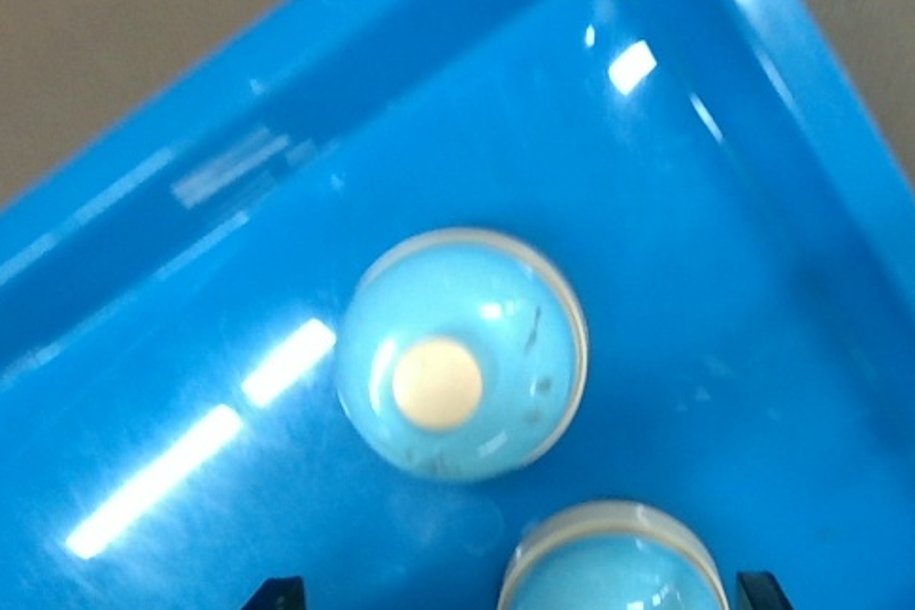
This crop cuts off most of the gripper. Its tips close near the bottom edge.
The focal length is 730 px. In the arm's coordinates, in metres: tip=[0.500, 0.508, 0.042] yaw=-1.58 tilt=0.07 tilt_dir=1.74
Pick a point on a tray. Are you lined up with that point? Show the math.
Tray: pixel (574, 59)
Going straight down, the gripper lands at: (538, 513)
Error right in the image: about 0.012 m
Error up in the image: about 0.124 m
Image right, in the arm's axes = (cos(yaw), sin(yaw)) = (cos(-1.58), sin(-1.58)) = (-0.009, -1.000)
Image up, in the arm's axes = (-sin(yaw), cos(yaw)) = (1.000, -0.009)
Move = error right * image right + error up * image up = 0.012 * (-0.009, -1.000) + 0.124 * (1.000, -0.009) = (0.124, -0.013) m
Goal = tip + move = (0.500, 0.508) + (0.124, -0.013) = (0.624, 0.495) m
Length of the move = sqrt(0.124^2 + (-0.013)^2) = 0.125 m
Lined up (within 0.02 m)? 0.125 >= 0.02, so no
